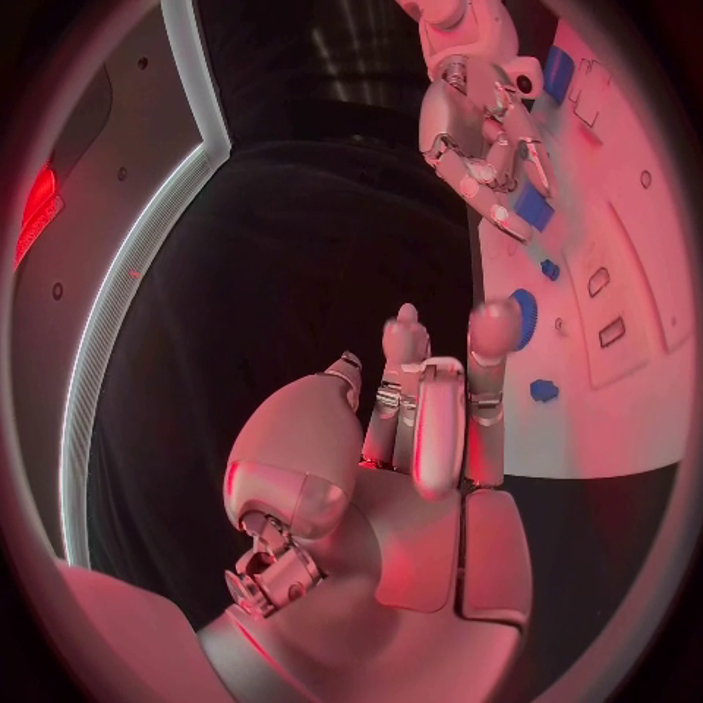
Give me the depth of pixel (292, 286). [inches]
roughly 24.4 in
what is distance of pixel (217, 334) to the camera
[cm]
roughly 58.4 cm
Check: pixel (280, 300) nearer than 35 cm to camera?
no
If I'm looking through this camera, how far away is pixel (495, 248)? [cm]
roughly 28.6 cm
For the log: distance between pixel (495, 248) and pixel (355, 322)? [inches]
roughly 15.3 in
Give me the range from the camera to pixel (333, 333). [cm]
roughly 56.4 cm
